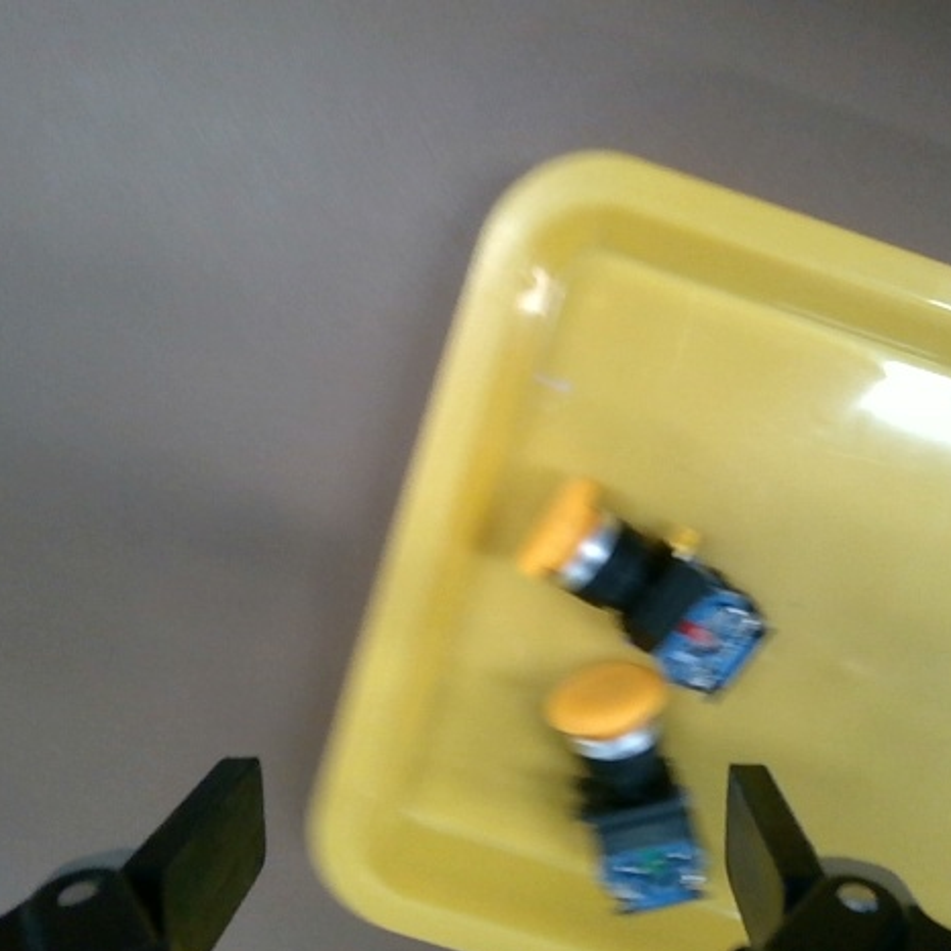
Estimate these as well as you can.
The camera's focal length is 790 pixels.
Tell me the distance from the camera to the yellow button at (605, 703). about 265 millimeters
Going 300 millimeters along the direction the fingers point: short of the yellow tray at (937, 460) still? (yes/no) no
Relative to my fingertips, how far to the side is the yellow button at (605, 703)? 29 millimeters right
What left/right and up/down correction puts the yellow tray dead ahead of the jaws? 144 millimeters right, 58 millimeters up
